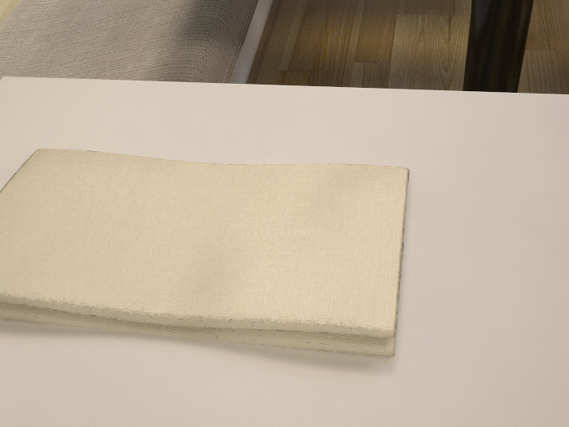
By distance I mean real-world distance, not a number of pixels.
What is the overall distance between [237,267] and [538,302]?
177 millimetres

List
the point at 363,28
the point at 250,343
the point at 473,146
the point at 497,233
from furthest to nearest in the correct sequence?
the point at 363,28 → the point at 473,146 → the point at 497,233 → the point at 250,343

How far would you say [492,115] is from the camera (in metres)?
0.52

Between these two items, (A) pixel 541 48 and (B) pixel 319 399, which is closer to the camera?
(B) pixel 319 399

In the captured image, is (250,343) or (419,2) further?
(419,2)

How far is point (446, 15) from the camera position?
6.26 ft

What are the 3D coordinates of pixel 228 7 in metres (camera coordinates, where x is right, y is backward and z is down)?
(-0.09, -1.11, -0.32)

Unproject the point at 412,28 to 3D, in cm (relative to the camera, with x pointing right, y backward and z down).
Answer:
(34, -188, -48)

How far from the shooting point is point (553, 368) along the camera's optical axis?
0.39m

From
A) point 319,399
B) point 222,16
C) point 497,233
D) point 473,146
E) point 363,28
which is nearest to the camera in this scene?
point 319,399

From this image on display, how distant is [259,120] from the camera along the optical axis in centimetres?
55

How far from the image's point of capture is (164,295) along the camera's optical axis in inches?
16.8

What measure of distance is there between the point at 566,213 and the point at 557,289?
6cm

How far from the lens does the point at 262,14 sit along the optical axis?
192 cm

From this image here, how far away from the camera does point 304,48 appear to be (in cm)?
187

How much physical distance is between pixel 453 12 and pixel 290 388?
1.70m

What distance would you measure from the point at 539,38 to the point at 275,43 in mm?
671

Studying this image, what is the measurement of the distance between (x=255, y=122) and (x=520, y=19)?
0.80 metres

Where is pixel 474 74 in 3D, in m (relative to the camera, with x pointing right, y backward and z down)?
(0.34, -1.29, -0.25)

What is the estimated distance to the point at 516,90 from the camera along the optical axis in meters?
1.32

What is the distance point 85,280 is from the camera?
1.43ft

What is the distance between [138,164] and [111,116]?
0.07 m

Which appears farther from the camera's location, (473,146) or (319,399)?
(473,146)
